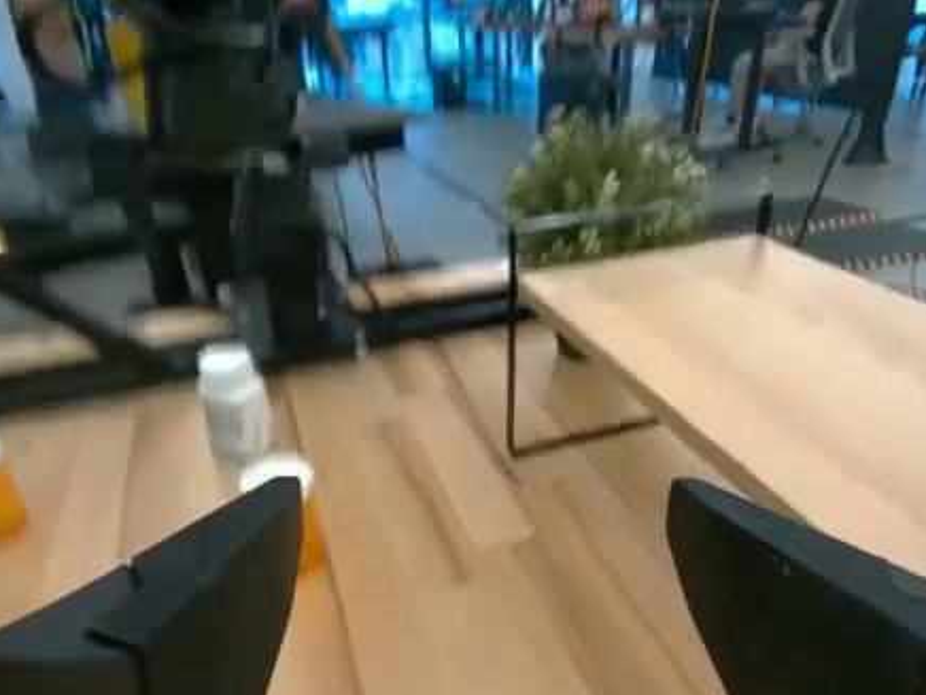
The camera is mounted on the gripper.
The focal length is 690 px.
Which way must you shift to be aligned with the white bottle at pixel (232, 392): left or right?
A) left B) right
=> A
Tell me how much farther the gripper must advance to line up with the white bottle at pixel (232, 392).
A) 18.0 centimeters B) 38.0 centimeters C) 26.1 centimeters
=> B
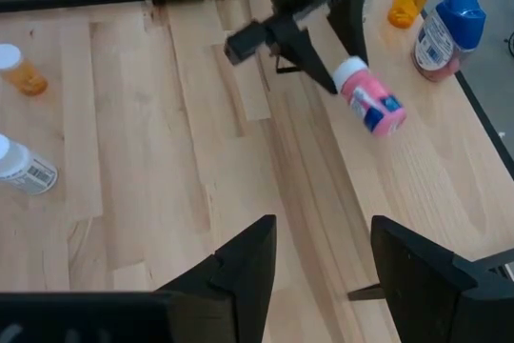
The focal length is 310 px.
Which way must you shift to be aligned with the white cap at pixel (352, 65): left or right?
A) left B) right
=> B
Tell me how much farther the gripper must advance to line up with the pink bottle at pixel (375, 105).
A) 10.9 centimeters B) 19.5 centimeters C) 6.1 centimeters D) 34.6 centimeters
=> B
